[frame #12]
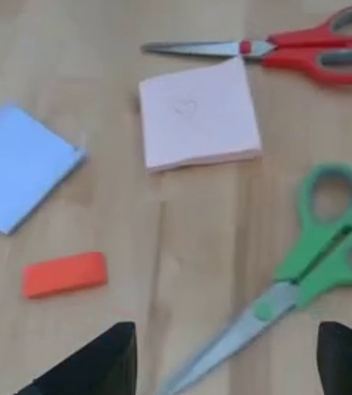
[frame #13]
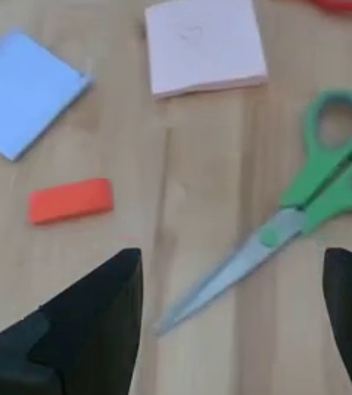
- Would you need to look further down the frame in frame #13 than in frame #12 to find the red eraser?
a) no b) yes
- a) no
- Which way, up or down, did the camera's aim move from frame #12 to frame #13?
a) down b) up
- a) down
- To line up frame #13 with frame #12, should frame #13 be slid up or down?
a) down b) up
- a) down
